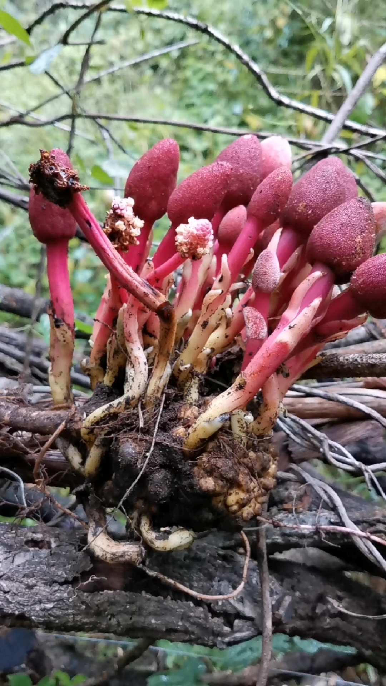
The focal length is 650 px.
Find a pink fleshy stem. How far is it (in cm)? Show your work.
Pixel: (134, 289)
Endpoints: (78, 193), (169, 376)
Span in the image = √((169 - 78)² + (376 - 193)²) = 204 px
Actual span ≈ 7.7 cm
Depth = focal length × actual span / span in the image = 650 × 7.7 / 204 = 24.5 cm
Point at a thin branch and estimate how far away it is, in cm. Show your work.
Pixel: (255, 69)
Endpoints: (114, 5), (378, 135)
Span in the image = √((378 - 114)² + (135 - 5)²) = 294 px
Actual span ≈ 18.8 cm
Depth = focal length × actual span / span in the image = 650 × 18.8 / 294 = 41.6 cm
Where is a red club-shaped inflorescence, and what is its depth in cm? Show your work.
Pixel: (59, 283)
Endpoints: (53, 152), (65, 403)
Span in the image = √((65 - 53)² + (403 - 152)²) = 251 px
Actual span ≈ 11.3 cm
Depth = focal length × actual span / span in the image = 650 × 11.3 / 251 = 29.3 cm
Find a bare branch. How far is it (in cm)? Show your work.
Pixel: (81, 81)
Endpoints: (67, 154), (99, 11)
Span in the image = √((99 - 67)² + (154 - 11)²) = 147 px
Actual span ≈ 8.4 cm
Depth = focal length × actual span / span in the image = 650 × 8.4 / 147 = 37.1 cm
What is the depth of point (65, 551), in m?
0.292
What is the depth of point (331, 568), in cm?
31.5
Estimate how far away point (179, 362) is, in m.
0.276
